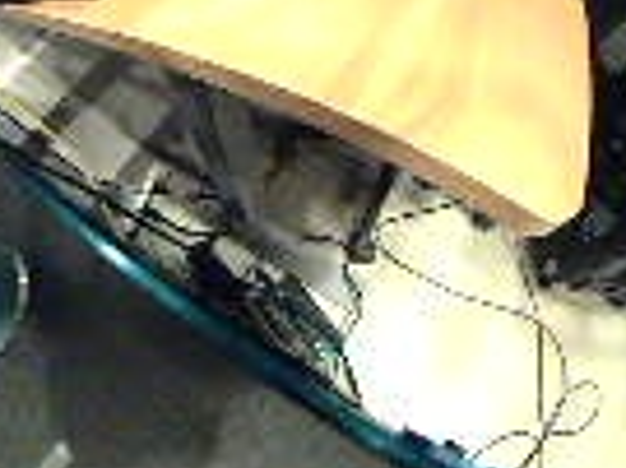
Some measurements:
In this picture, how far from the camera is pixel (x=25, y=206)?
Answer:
16.0 cm
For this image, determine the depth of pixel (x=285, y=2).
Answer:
24.3 cm
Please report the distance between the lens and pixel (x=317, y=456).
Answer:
12.5 cm
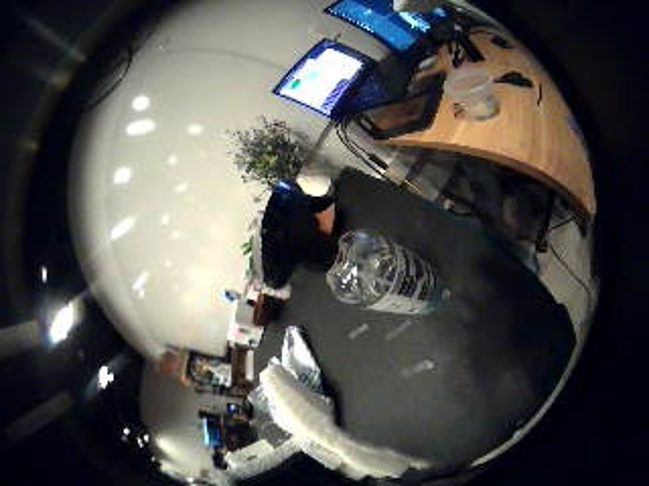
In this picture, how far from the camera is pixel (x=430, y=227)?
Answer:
21.2 cm
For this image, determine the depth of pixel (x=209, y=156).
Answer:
53.4 cm
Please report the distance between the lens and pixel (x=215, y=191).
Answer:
62.1 cm
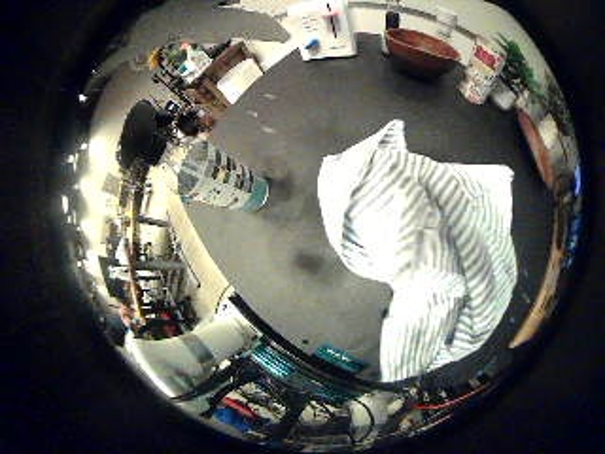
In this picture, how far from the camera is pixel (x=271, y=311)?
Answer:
17.6 cm
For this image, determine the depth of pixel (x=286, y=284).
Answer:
18.5 cm
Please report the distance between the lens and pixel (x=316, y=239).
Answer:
19.6 cm
